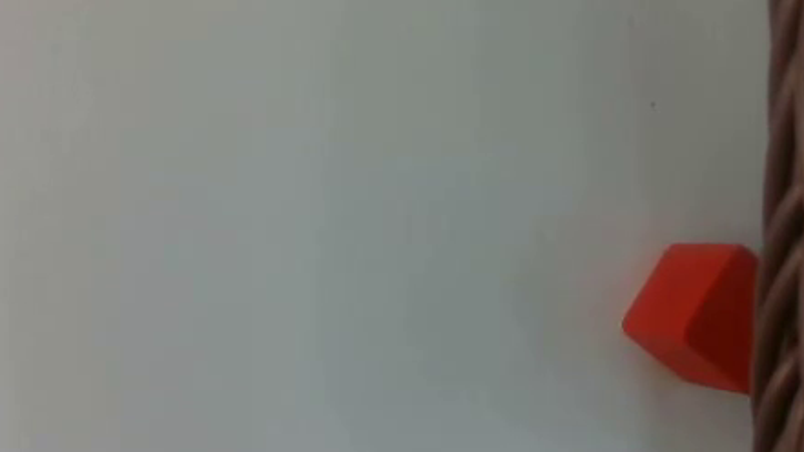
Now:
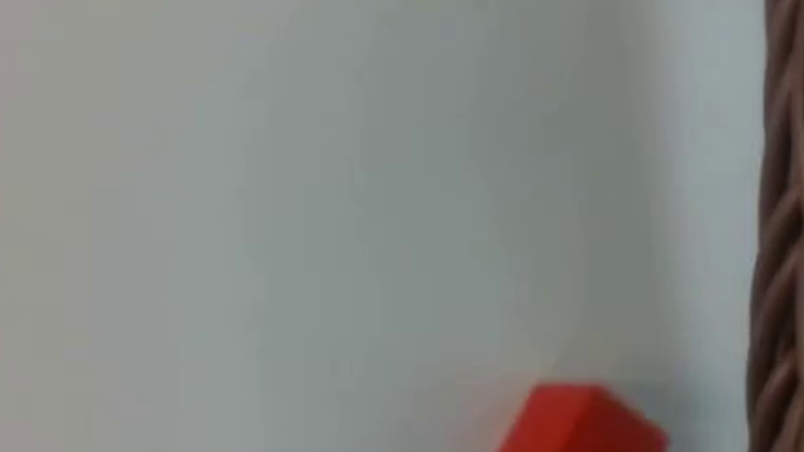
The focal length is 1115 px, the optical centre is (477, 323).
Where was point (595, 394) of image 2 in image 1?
[734, 255]
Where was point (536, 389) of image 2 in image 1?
[670, 249]
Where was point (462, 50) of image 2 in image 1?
out of view
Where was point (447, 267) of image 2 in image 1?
[584, 120]
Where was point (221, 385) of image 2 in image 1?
[356, 232]
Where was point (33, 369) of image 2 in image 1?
[176, 207]
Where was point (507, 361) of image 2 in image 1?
[642, 221]
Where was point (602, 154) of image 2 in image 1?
[750, 4]
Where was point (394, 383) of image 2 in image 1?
[527, 239]
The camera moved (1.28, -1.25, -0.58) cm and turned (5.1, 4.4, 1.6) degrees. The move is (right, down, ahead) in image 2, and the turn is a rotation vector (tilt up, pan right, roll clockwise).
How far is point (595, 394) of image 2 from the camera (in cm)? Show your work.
Match in image 1: (734, 255)
Lens distortion: small
With the camera's turn undone = (734, 255) rotated by (-5.1, -4.4, -1.6) degrees = (644, 349)
Shift in x = 644 - 595 = 49 px
Pixels from centre = 644 - 477 = 167 px
Depth = (focal length × move right - pixels from centre × move ahead) / shift = (1115 × 1.28 - 167 × (-0.58)) / 49 = (1427.2 - (-96.86)) / 49 = 1524.06 / 49 = 31.1 cm
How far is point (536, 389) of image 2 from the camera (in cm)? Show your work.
Match in image 1: (670, 249)
Lens distortion: small
With the camera's turn undone = (670, 249) rotated by (-5.1, -4.4, -1.6) degrees = (582, 345)
Shift in x = 582 - 536 = 46 px
Pixels from centre = 582 - 477 = 105 px
Depth = (focal length × move right - pixels from centre × move ahead) / shift = (1115 × 1.28 - 105 × (-0.58)) / 46 = (1427.2 - (-60.9)) / 46 = 1488.1 / 46 = 32.4 cm
